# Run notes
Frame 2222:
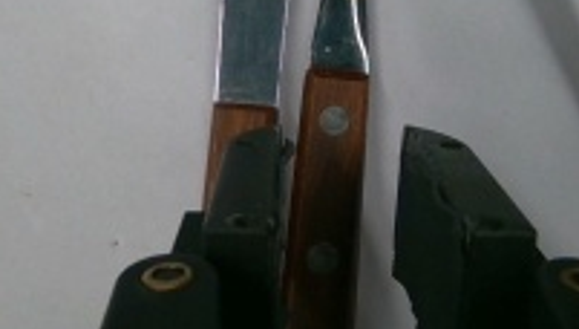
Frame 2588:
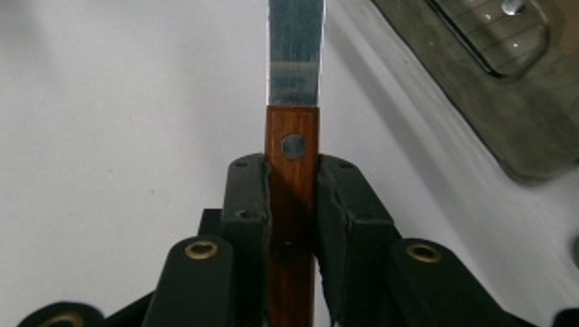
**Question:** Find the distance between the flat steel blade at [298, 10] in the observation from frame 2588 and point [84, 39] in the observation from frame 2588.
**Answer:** 0.158 m

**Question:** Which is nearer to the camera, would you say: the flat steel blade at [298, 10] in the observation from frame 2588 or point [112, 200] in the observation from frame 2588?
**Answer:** The flat steel blade at [298, 10] in the observation from frame 2588

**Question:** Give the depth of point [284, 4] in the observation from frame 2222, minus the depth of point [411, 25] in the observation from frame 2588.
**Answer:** -0.046 m

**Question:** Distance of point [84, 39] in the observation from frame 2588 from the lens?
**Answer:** 0.194 m

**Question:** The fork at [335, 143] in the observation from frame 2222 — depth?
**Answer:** 0.105 m

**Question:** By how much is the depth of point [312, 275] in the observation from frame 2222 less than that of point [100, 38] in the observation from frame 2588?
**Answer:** 0.093 m

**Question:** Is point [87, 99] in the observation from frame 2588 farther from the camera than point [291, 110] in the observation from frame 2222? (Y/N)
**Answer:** Y

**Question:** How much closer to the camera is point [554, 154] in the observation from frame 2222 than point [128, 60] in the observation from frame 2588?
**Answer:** 0.058 m

